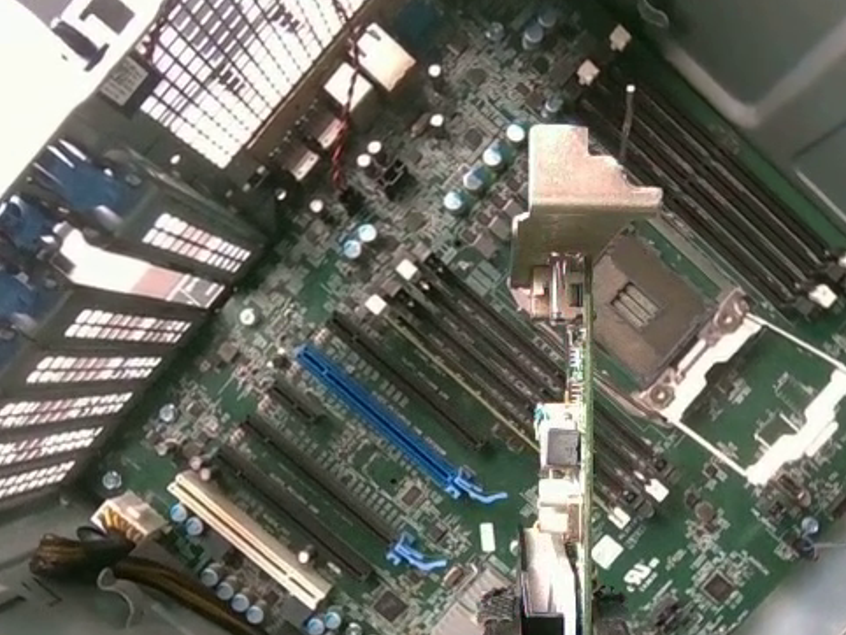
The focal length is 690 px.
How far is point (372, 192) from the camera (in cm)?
31.2
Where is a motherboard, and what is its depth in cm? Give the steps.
Position in the image: (334, 453)
Opposite edges: (282, 203), (771, 590)
Apparent size = sqrt((771 - 282)**2 + (590 - 203)**2) = 624 px
Physical size ~ 29.3 cm
Distance = focal length * physical size / apparent size = 690 * 29.3 / 624 = 32.4 cm
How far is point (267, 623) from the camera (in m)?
0.326
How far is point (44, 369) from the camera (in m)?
0.228
